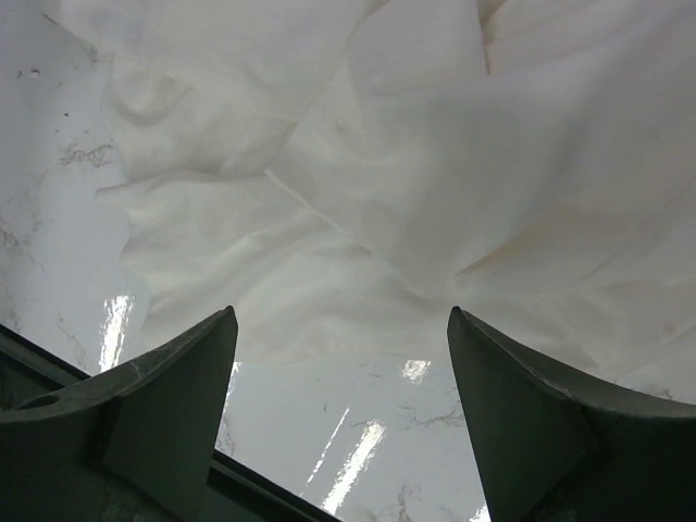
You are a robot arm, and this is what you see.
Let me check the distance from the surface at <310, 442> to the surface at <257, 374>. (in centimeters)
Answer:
5.5 centimeters
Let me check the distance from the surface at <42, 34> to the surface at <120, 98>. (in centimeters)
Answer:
5.5 centimeters
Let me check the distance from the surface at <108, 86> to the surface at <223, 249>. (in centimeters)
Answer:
10.8 centimeters
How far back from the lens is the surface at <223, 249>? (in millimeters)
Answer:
240 millimeters
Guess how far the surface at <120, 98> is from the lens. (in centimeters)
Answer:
22.9 centimeters
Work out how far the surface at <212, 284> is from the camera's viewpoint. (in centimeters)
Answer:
25.1 centimeters
